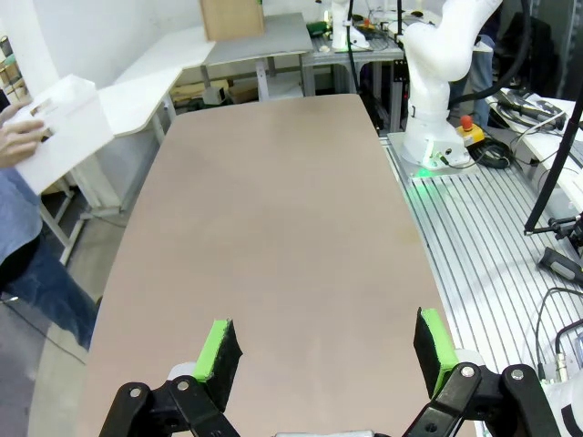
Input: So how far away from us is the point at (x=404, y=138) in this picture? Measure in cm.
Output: 93.9 centimetres.
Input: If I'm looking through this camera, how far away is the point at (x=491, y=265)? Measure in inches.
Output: 26.3 inches.
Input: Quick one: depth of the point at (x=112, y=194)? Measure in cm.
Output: 202.9 centimetres.
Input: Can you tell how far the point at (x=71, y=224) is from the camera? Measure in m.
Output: 2.142 metres.
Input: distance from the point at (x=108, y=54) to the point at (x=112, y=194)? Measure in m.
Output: 1.060 metres.
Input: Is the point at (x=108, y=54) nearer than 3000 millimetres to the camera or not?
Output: Yep.
